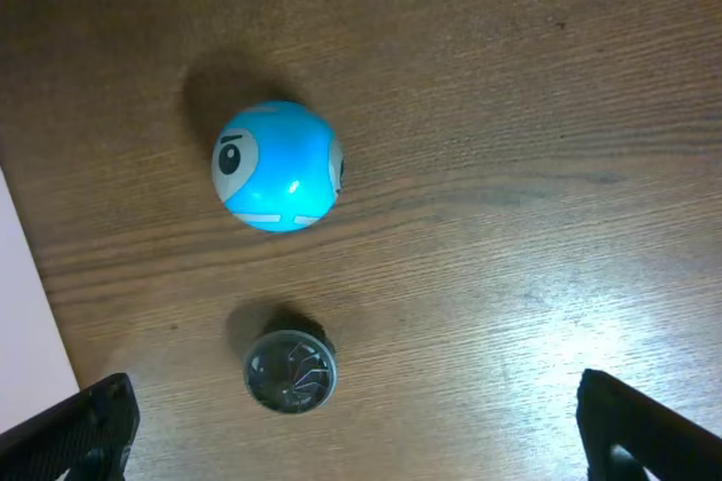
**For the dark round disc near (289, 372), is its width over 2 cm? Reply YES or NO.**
YES

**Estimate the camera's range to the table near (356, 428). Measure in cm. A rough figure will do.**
~27 cm

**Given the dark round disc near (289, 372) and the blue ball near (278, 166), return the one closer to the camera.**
the blue ball

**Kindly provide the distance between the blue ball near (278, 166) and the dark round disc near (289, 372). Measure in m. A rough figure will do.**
~0.12 m

